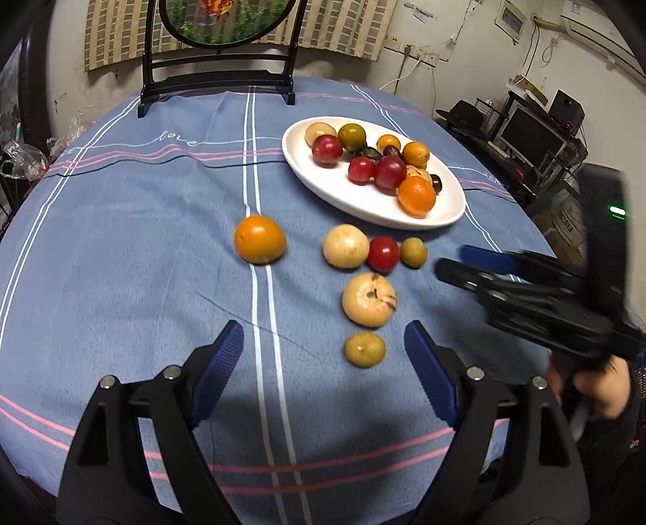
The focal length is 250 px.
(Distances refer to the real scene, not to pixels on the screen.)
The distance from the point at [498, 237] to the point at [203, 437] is 0.417 m.
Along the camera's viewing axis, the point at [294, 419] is 0.129 m out.
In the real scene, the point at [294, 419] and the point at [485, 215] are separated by 0.390 m, point to point.
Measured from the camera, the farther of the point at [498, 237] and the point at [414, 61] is the point at [414, 61].
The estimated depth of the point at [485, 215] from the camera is 0.338 m.
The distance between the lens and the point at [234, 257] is 0.196 m.
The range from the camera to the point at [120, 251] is 0.170 m.
